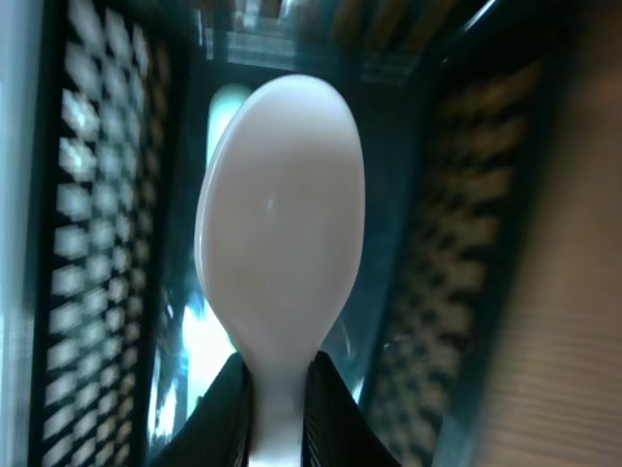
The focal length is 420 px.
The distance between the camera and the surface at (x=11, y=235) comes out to 19.5 centimeters.
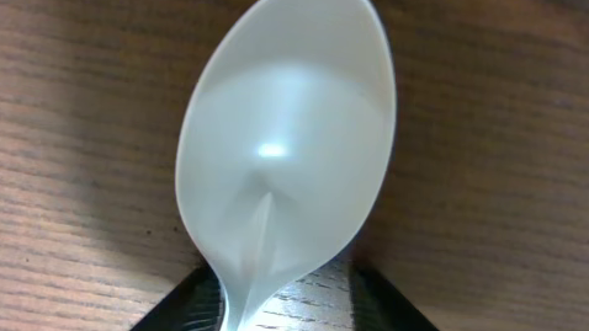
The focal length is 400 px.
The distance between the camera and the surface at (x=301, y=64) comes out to 7.0 centimeters.
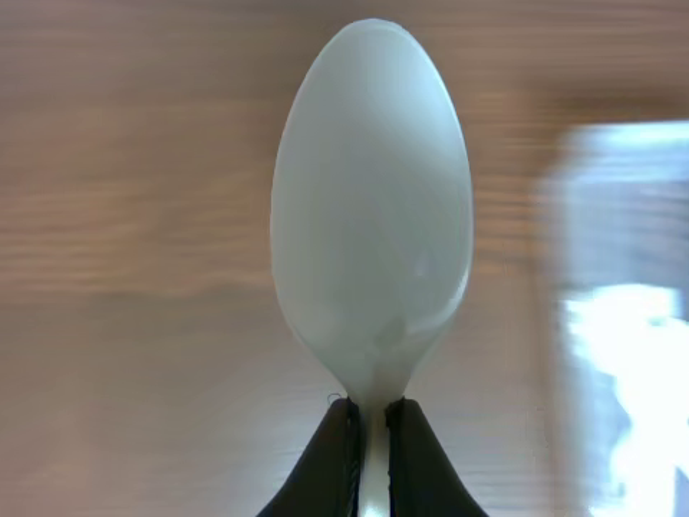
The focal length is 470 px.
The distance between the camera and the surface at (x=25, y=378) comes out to 33.4 centimeters.
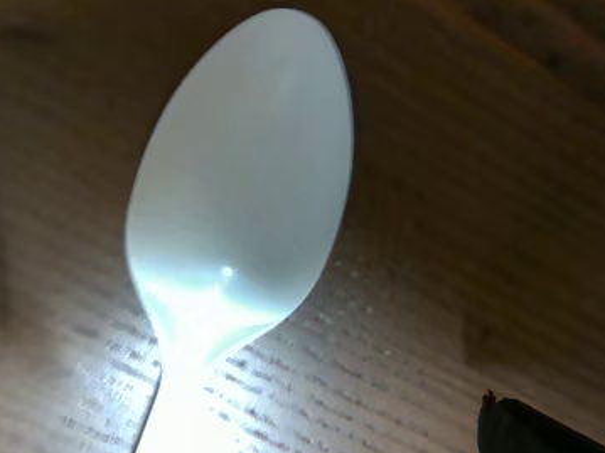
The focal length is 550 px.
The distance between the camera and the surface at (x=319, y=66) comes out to 9.8 centimeters.
